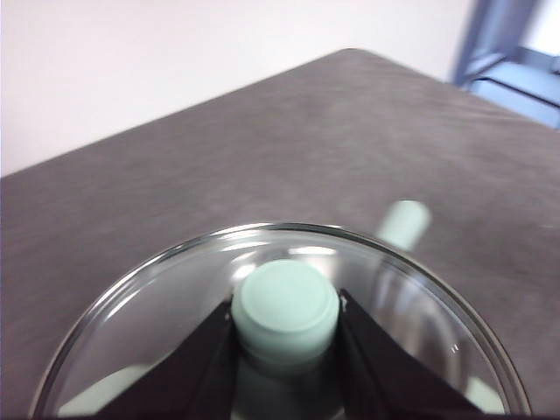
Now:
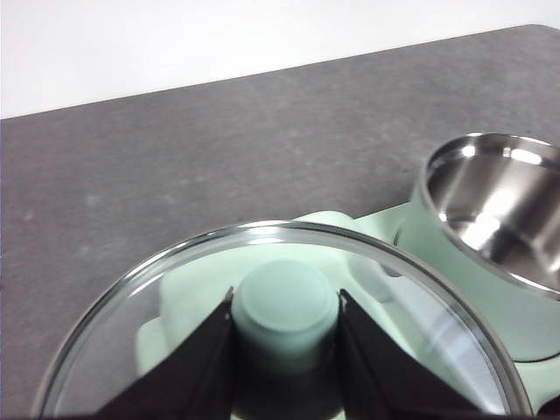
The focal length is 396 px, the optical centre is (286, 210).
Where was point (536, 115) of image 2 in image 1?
[360, 148]
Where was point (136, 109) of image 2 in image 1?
out of view
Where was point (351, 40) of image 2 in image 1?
[162, 100]
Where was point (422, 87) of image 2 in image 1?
[247, 140]
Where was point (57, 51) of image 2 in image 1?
out of view
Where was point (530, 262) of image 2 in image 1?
hidden
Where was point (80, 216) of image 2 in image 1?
out of view
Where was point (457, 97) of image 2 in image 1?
[283, 144]
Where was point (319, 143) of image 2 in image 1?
[136, 236]
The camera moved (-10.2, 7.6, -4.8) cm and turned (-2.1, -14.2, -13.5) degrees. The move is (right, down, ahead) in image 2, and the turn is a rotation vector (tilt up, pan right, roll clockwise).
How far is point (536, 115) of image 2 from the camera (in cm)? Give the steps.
In image 1: (360, 148)
Lens distortion: small
Without the rotation = (360, 148) rotated by (2.1, 14.2, 13.5) degrees = (485, 160)
Disparity in x = 485 - 536 = -51 px
Pixels from centre = 485 - 286 = 199 px
Depth = (focal length · move right - pixels from centre · move ahead) / disparity = (396 · (-10.2) - 199 · (-4.8)) / (-51) = (-4039.2 - (-955.2)) / (-51) = -3084 / (-51) = 60.5 cm
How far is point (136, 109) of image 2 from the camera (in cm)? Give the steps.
In image 1: out of view, so can't triangulate
Depth by eye ≈ 56.5 cm
